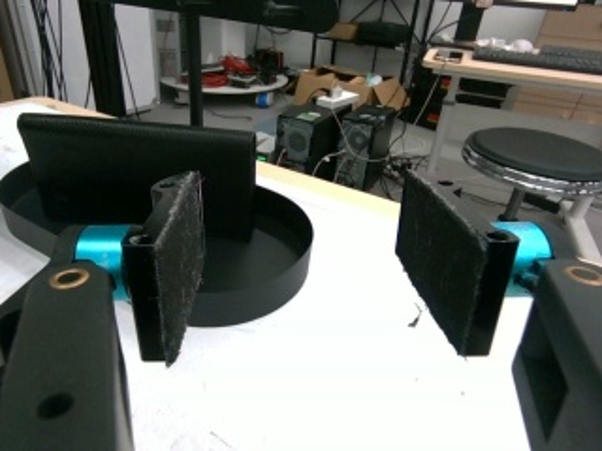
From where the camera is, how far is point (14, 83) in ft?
5.612

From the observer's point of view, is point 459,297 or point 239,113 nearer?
point 459,297

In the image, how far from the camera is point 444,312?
0.095 meters

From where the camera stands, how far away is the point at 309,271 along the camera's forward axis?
32.2 centimetres

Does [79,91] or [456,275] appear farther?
[79,91]

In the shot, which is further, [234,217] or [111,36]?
[111,36]

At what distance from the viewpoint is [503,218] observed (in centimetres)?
110.3

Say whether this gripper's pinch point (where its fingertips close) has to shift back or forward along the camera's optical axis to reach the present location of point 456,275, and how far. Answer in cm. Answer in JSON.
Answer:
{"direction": "back", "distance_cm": 2.3}

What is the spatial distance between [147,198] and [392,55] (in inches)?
124.10

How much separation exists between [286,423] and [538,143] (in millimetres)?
1044

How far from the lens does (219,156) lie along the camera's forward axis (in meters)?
0.304

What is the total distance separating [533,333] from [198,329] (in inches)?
8.47

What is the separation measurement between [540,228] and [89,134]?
306 mm

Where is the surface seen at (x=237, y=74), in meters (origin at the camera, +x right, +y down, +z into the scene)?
(-0.450, -1.074, 2.869)

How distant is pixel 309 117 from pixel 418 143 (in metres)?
1.025

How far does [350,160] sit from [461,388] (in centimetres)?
156.1

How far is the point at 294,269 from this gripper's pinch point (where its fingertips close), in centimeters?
16.6

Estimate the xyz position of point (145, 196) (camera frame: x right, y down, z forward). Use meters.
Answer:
(-0.128, -0.024, 0.327)

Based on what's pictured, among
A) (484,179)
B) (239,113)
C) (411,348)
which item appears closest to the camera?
(411,348)

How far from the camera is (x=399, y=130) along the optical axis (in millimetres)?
2580

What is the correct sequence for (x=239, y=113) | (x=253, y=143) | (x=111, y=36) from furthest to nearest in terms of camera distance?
1. (x=239, y=113)
2. (x=111, y=36)
3. (x=253, y=143)

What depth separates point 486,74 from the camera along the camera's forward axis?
1.212 m

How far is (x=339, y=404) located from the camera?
0.224 m

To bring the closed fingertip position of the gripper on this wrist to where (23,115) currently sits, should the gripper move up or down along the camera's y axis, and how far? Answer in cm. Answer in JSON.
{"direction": "up", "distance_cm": 9.2}

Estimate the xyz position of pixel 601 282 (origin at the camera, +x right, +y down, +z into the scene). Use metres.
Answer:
(0.051, 0.010, 0.073)

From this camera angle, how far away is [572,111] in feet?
6.463

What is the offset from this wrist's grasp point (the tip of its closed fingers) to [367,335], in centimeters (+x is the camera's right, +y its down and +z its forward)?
(4.3, 6.5, 15.8)
